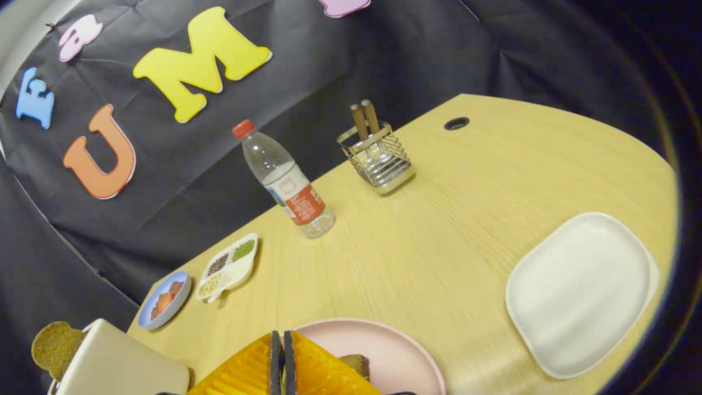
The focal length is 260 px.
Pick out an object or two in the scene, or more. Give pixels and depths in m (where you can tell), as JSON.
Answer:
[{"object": "white rounded-rectangle tray", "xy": [578, 290]}, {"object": "round pink plate", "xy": [408, 364], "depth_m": 0.155}, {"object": "brown slice", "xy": [56, 348]}]

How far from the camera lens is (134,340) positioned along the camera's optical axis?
182 millimetres

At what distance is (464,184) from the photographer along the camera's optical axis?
35.2 cm

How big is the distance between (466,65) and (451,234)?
2.489 feet

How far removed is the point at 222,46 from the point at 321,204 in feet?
2.03

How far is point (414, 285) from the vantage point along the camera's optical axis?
24.7 cm

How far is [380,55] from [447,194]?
0.58 meters

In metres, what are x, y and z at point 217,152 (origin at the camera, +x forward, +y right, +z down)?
(0.674, -0.376, -0.159)

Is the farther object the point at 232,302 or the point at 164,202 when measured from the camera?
the point at 164,202

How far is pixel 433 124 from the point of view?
620 millimetres

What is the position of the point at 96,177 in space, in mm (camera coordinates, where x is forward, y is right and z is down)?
(554, -825, -106)

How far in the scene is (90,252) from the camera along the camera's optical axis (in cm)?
56.9

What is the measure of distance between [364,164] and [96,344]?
0.48 metres

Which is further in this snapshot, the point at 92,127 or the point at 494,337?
the point at 92,127

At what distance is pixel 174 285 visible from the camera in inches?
19.78

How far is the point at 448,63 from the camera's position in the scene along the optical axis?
0.70 metres

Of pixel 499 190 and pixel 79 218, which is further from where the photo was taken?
pixel 79 218

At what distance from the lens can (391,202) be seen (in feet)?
1.37
